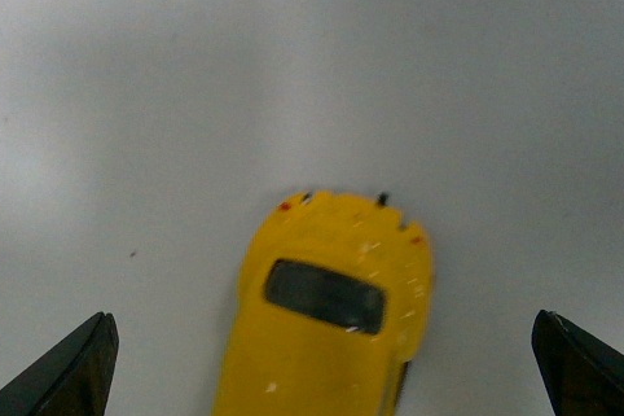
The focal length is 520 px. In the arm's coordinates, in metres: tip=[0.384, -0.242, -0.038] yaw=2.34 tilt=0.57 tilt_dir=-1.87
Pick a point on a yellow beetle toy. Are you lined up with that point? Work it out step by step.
Yellow beetle toy: at (319, 386)
Going straight down, the gripper lands at: (316, 314)
Error right in the image ~ 0.001 m
Error up in the image ~ -0.015 m
Image right, in the arm's axes = (cos(yaw), sin(yaw)) = (cos(2.34), sin(2.34)) = (-0.696, 0.718)
Image up, in the arm's axes = (-sin(yaw), cos(yaw)) = (-0.718, -0.696)
Move = error right * image right + error up * image up = 0.001 * (-0.696, 0.718) + (-0.015) * (-0.718, -0.696) = (0.010, 0.011) m
New position = tip + move = (0.384, -0.242) + (0.010, 0.011) = (0.394, -0.231) m
Distance to move = sqrt(0.010**2 + 0.011**2) = 0.015 m
Lined up (within 0.02 m)? 0.015 < 0.02, so yes
